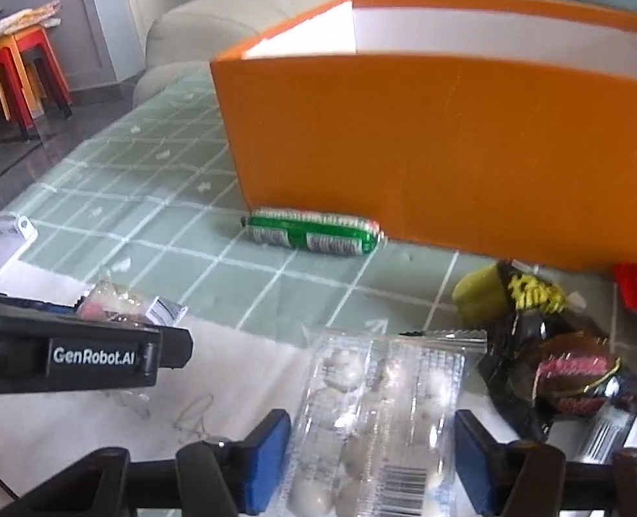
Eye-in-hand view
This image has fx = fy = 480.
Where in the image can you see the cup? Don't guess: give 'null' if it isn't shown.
null

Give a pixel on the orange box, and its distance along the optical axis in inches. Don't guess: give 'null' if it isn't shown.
(484, 153), 9.0 in

